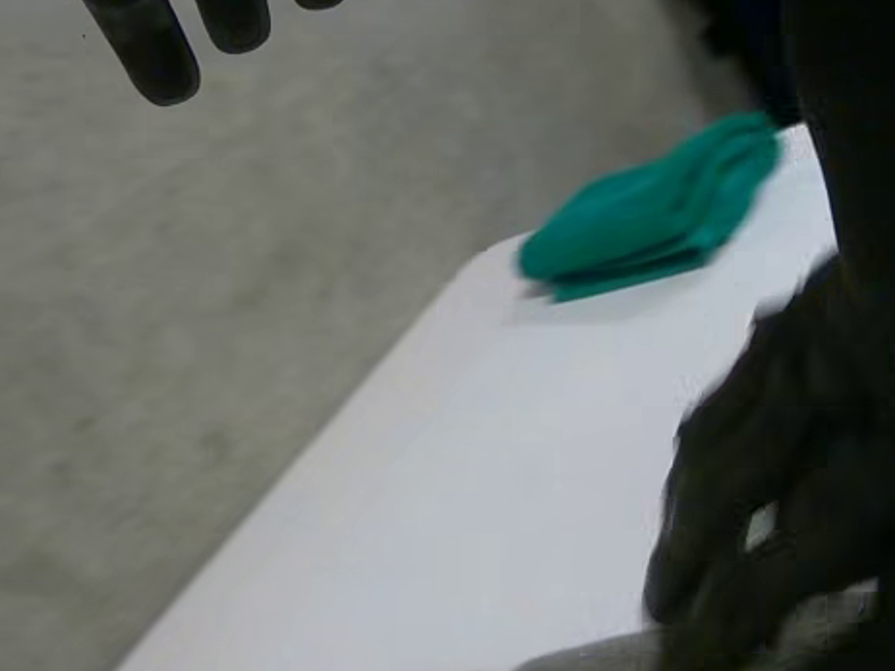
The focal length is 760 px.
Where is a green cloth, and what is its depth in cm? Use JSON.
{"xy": [652, 221], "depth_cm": 59.7}
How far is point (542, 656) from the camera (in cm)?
35.3
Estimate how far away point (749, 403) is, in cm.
18.0
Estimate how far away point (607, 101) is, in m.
1.396
